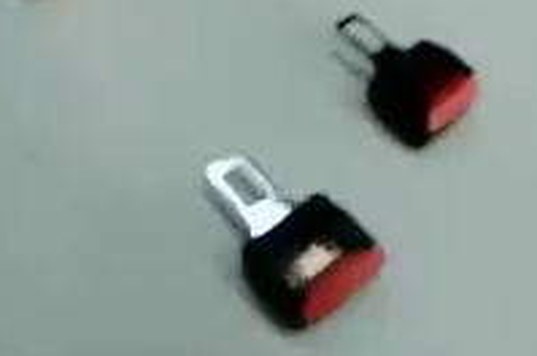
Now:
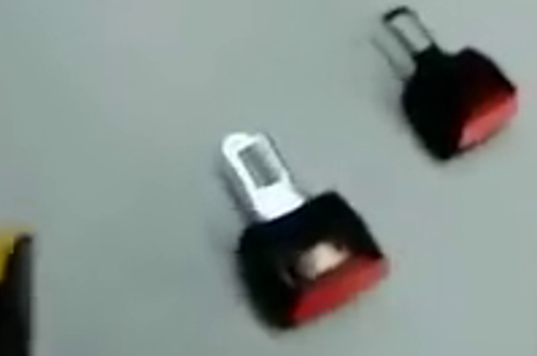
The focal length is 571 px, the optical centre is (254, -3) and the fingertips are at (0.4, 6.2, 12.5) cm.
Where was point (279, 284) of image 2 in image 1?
[286, 290]
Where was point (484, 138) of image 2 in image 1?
[451, 122]
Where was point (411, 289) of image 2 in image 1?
[408, 274]
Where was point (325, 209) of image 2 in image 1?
[313, 212]
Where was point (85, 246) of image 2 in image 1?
[82, 278]
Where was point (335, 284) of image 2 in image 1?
[335, 281]
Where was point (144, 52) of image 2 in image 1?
[117, 97]
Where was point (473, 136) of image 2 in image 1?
[440, 120]
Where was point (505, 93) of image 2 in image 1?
[463, 76]
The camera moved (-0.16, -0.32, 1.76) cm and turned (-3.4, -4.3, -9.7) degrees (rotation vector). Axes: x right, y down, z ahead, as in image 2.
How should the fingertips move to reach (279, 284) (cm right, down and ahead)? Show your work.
Same point in image 1: (286, 290)
Lens distortion: large, but it has little effect on this depth
Without the rotation = (286, 290) rotated by (3.4, 4.3, 9.7) degrees = (282, 254)
Parallax in y = 254 - 284 = -30 px
Pixels from centre = 254 - (-3) = 257 px
Depth = (focal length * move down - pixels from centre * move ahead) / parallax = (571 * (-0.32) - 257 * 1.76) / (-30) = (-182.72 - 452.32) / (-30) = -635.04 / (-30) = 21.2 cm
Right of the camera: about 1.0 cm
Down from the camera: about 11.7 cm
Offset = (right, down, depth) - fingertips = (1.0, 11.7, 21.2) - (0.4, 6.2, 12.5) = (0.6, 5.5, 8.7) cm
Would closing now pinch that exact spot? no
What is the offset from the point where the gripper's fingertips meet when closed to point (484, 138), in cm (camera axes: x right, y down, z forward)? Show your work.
Same point in image 1: (451, 122)
Lens distortion: too large to triangulate
Depth: about 28.7 cm
Right of the camera: about 12.5 cm
Down from the camera: about 7.7 cm
Offset = (right, down, depth) - fingertips = (12.5, 7.7, 28.7) - (0.4, 6.2, 12.5) = (12.1, 1.5, 16.2) cm
Would closing now pinch that exact spot? no
